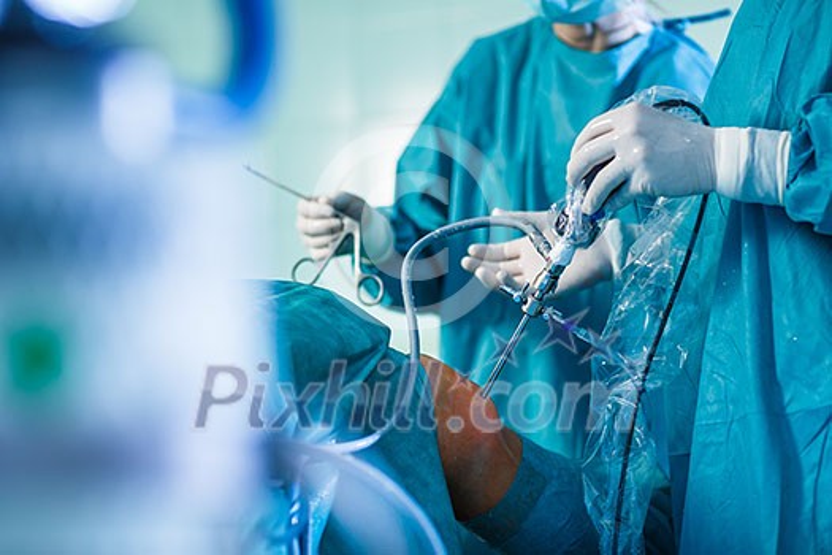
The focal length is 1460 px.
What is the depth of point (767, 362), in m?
1.53
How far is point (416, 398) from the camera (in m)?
1.49
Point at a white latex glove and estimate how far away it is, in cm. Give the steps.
Position in the image: (675, 159)
Endpoints: (572, 156), (786, 164)
Size in the image = √((786 − 572)² + (164 − 156)²) = 214 px
True size ≈ 22.5 cm
Depth = focal length × true size ÷ size in the image = 1460 × 22.5 ÷ 214 = 153.5 cm
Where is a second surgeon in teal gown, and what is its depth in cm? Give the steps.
Position in the image: (520, 173)
Endpoints: (507, 421), (549, 24)
Size in the image = √((549 − 507)² + (421 − 24)²) = 399 px
True size ≈ 59.5 cm
Depth = focal length × true size ÷ size in the image = 1460 × 59.5 ÷ 399 = 217.7 cm
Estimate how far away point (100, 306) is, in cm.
128.7
